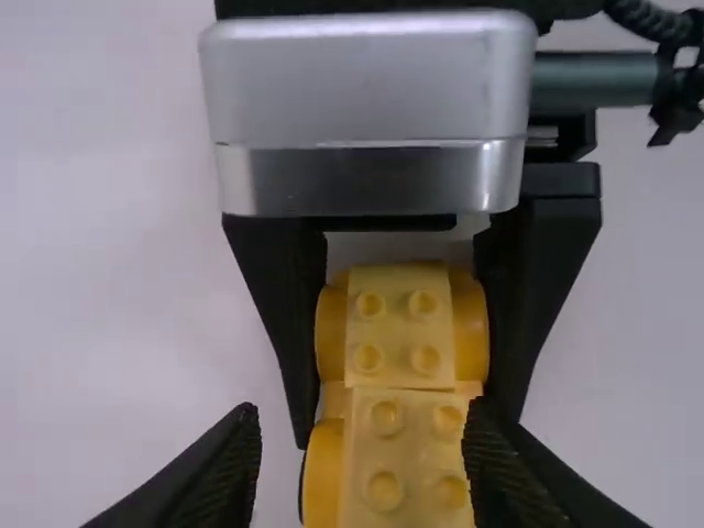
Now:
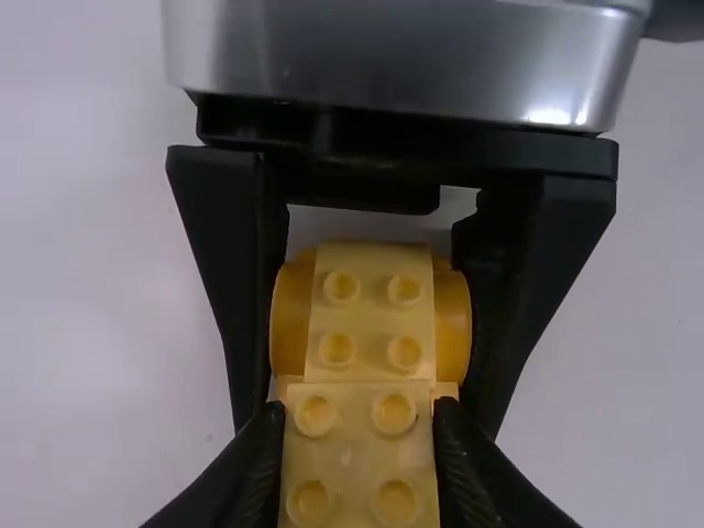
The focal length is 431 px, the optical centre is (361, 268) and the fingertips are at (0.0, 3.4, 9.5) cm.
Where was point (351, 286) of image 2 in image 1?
[378, 304]
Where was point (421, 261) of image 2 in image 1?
[438, 277]
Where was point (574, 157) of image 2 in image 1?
[559, 182]
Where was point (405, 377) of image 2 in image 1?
[428, 380]
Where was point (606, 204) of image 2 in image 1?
[592, 218]
